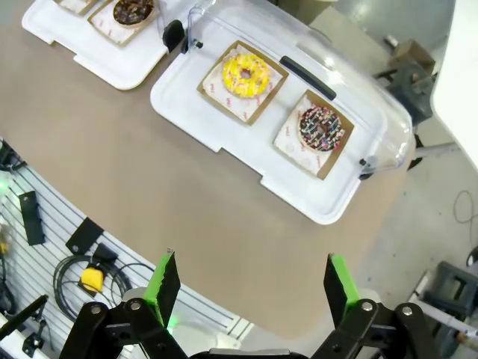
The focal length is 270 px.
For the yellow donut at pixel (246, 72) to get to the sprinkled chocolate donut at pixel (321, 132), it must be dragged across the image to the right.
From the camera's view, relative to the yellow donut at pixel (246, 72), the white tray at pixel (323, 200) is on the right.
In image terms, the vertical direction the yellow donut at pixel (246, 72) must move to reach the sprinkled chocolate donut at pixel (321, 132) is down.
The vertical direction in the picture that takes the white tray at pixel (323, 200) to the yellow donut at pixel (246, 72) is up.
